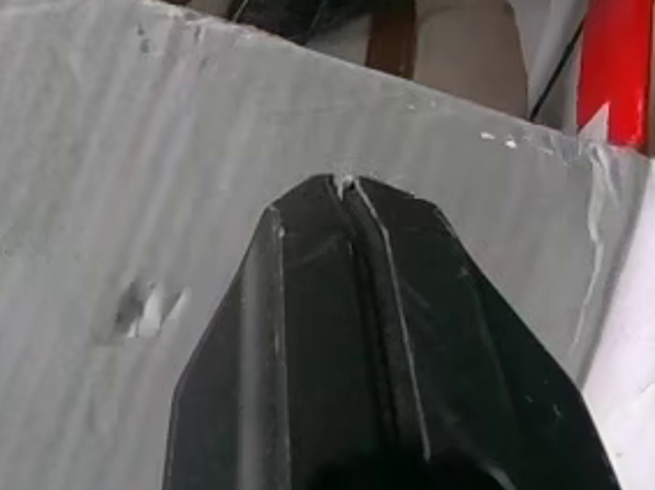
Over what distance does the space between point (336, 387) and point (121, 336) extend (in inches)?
2.43

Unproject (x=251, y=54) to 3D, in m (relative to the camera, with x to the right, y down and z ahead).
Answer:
(-0.010, -0.026, 0.123)

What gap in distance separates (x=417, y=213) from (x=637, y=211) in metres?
0.04

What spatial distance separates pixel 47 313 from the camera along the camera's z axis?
0.12 m

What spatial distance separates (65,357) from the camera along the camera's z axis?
0.389ft

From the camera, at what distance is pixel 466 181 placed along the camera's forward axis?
12.3 centimetres

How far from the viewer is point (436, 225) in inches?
3.73

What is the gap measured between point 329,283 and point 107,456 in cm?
5.8

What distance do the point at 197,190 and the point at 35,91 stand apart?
2.6 cm

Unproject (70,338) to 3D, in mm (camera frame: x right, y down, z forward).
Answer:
(-34, 12, 119)

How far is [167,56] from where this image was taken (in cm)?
12.2

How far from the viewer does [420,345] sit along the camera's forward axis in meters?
0.07

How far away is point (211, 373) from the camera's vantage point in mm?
69

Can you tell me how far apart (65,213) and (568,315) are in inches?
2.66

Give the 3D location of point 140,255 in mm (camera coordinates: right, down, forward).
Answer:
(-25, 1, 120)

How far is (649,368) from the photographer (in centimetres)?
11.4

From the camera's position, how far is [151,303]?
0.12 metres
